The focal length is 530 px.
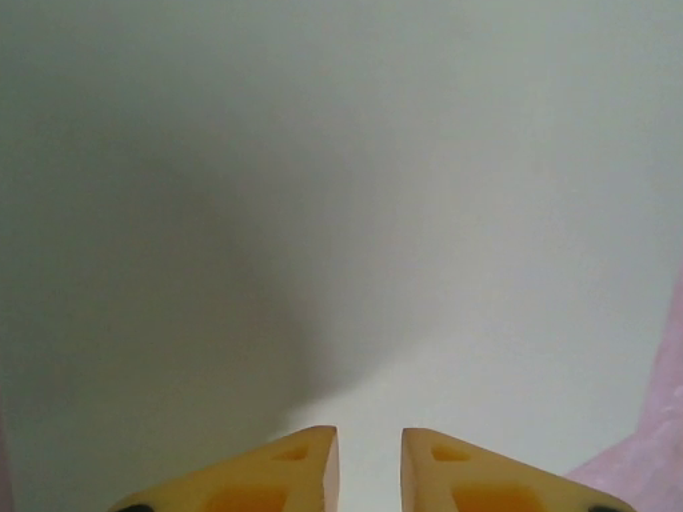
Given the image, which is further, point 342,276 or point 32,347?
point 342,276

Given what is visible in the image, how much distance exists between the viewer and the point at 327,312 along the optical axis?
0.097 meters

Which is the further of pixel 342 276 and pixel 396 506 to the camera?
pixel 396 506

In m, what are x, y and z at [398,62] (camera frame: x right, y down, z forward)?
(0.010, -0.033, 0.090)

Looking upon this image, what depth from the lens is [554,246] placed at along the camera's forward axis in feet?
0.430

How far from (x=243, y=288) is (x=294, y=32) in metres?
0.040

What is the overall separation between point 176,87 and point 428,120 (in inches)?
1.82

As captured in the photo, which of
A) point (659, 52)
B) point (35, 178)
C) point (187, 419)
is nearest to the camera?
point (35, 178)

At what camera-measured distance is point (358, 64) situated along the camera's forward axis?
8.6 cm

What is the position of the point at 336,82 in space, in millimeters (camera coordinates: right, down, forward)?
(-1, -28, 85)

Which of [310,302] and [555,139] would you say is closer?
[310,302]

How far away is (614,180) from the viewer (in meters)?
0.138

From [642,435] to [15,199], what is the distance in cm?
22.4

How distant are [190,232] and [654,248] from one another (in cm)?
14.8

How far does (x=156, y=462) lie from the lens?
87mm

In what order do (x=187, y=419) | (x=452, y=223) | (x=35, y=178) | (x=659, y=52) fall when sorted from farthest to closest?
(x=659, y=52), (x=452, y=223), (x=187, y=419), (x=35, y=178)

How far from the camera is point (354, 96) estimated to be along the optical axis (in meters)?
0.088

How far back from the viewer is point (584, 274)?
5.64 inches

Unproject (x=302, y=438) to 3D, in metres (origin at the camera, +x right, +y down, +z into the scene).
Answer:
(-0.006, 0.029, 0.085)

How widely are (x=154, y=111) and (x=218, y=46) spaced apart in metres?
0.013

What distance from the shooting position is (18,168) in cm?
6.5

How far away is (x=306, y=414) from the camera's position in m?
0.101

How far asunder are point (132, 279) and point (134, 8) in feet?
0.118
